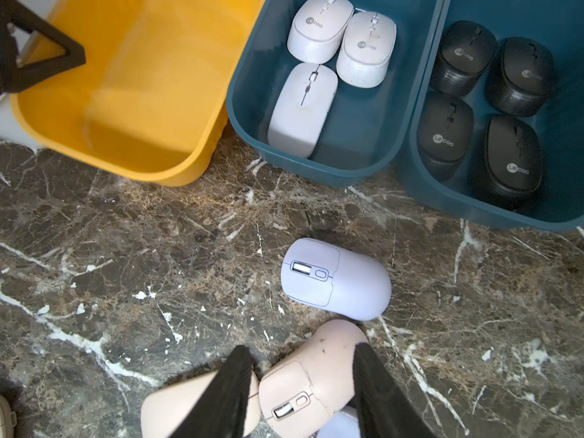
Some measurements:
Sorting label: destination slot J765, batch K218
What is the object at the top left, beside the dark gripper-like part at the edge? It is a yellow bin with nothing visible inside it.
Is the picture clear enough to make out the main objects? Yes, the main objects are reasonably sharp and evenly lit.
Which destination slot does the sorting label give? Slot J765
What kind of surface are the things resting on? A dark, veined marble-look surface
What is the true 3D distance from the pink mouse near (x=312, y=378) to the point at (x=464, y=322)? Roughly 16.2 cm
